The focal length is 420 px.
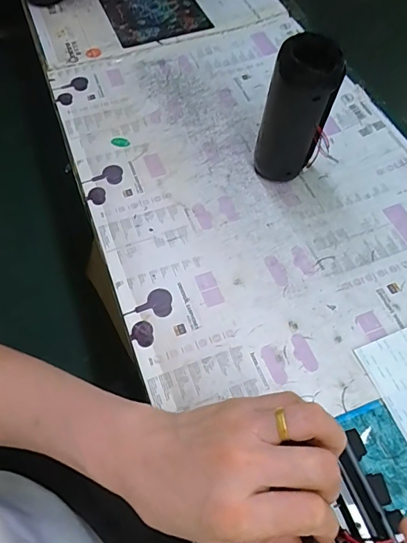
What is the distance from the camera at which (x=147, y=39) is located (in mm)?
633

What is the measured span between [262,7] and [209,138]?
290mm

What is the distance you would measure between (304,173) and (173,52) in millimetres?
285

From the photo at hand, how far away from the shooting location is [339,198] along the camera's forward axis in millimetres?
478

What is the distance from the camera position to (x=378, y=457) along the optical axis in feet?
1.120

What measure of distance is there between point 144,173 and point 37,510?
35.4 centimetres

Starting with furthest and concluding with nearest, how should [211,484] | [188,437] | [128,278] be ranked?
[128,278] > [188,437] > [211,484]

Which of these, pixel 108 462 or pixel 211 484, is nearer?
pixel 211 484

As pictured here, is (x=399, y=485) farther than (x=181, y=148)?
No

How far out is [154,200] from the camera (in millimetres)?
475

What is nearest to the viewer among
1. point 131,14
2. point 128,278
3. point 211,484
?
point 211,484

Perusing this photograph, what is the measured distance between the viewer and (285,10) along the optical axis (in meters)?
0.657

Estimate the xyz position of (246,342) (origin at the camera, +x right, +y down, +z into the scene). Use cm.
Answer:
(4.0, 6.5, 38.9)

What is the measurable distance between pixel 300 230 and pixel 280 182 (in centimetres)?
6.8

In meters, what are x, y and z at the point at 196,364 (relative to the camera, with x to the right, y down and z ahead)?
(-0.006, 0.083, 0.377)

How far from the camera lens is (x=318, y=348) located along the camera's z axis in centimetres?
38.6

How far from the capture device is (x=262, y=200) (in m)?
0.476

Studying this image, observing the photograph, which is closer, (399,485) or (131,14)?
(399,485)

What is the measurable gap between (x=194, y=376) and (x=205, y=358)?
1.9cm

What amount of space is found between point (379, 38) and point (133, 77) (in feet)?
1.401

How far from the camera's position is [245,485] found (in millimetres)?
228

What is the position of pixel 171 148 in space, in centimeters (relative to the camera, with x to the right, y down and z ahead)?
(-3.8, -14.9, 51.5)

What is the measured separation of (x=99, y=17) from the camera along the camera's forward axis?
0.661m
